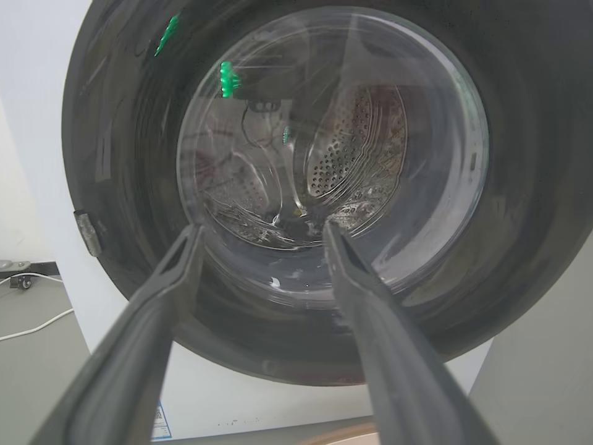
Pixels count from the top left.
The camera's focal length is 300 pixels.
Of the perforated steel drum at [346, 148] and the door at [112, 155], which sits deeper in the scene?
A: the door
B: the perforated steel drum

B: the perforated steel drum

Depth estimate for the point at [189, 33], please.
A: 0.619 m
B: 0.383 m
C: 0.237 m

C: 0.237 m

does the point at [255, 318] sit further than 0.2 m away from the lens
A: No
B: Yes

B: Yes

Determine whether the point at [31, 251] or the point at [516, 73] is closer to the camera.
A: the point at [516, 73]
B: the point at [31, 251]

A: the point at [516, 73]

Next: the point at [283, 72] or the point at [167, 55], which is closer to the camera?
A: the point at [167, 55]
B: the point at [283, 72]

A: the point at [167, 55]

